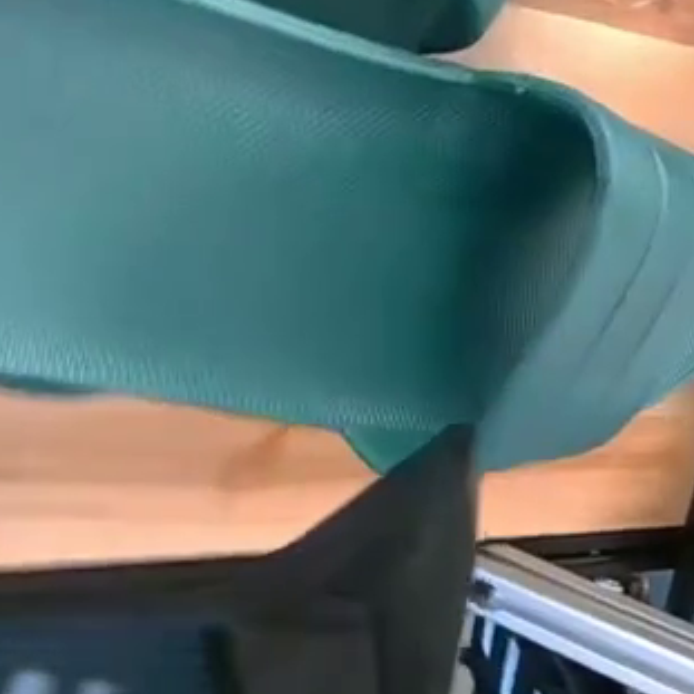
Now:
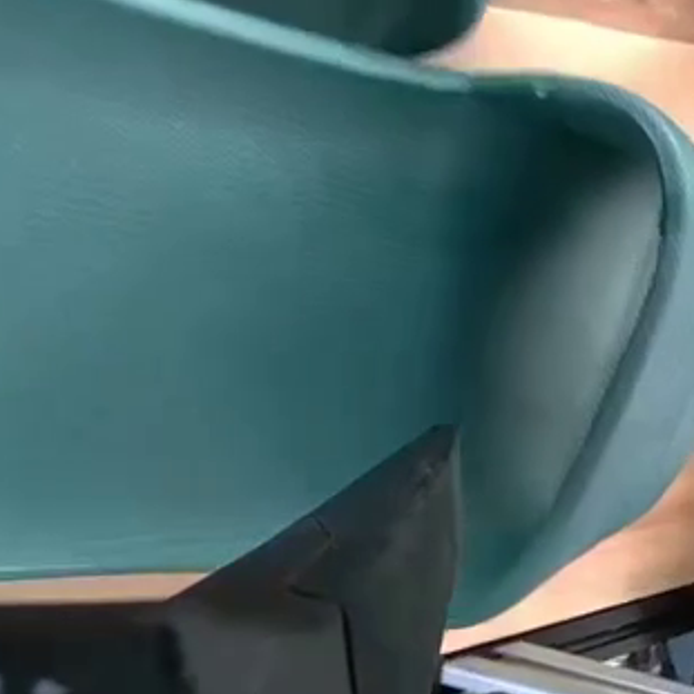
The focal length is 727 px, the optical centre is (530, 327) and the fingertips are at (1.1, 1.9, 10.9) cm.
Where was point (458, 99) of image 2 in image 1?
[464, 89]
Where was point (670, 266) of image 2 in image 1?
[591, 242]
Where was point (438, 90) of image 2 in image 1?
[449, 81]
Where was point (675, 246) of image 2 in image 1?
[596, 226]
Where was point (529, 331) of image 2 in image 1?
[526, 281]
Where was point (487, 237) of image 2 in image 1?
[486, 204]
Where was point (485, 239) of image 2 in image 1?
[484, 205]
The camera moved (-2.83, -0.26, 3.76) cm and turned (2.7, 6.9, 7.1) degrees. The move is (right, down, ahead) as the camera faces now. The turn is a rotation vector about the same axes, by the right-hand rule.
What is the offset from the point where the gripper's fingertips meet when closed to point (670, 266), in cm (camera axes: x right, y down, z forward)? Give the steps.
Same point in image 1: (591, 242)
Lens distortion: small
Corrected for the turn = (591, 242) rotated by (-2.7, -6.9, -7.1) degrees = (495, 275)
Parallax in x = 495 - 670 = -175 px
Pixels from centre = 495 - 530 = -35 px
Depth = (focal length * move right - pixels from centre * move ahead) / parallax = (727 * (-2.83) - (-35) * 3.76) / (-175) = (-2057.41 - (-131.6)) / (-175) = -1925.81 / (-175) = 11.0 cm
Right of the camera = (x - centre x) * depth / focal length = (670 - 530) * 11.0 / 727 = 2.1 cm
Down from the camera = (y - centre y) * depth / focal length = (266 - 327) * 11.0 / 727 = -0.9 cm
From the fingertips = (right, down, depth) - fingertips = (2.1, -0.9, 11.0) - (1.1, 1.9, 10.9) = (1.0, -2.8, 0.1) cm
Would the fingertips close on that exact spot? no
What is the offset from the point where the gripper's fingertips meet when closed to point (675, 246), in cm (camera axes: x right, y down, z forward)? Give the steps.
Same point in image 1: (596, 226)
Lens distortion: small
Corrected for the turn = (596, 226) rotated by (-2.7, -6.9, -7.1) degrees = (498, 259)
Parallax in x = 498 - 675 = -177 px
Pixels from centre = 498 - 530 = -32 px
Depth = (focal length * move right - pixels from centre * move ahead) / parallax = (727 * (-2.83) - (-32) * 3.76) / (-177) = (-2057.41 - (-120.32)) / (-177) = -1937.09 / (-177) = 10.9 cm
Right of the camera = (x - centre x) * depth / focal length = (675 - 530) * 10.9 / 727 = 2.2 cm
Down from the camera = (y - centre y) * depth / focal length = (246 - 327) * 10.9 / 727 = -1.2 cm
From the fingertips = (right, down, depth) - fingertips = (2.2, -1.2, 10.9) - (1.1, 1.9, 10.9) = (1.1, -3.1, 0.0) cm
Would the fingertips close on that exact spot? no
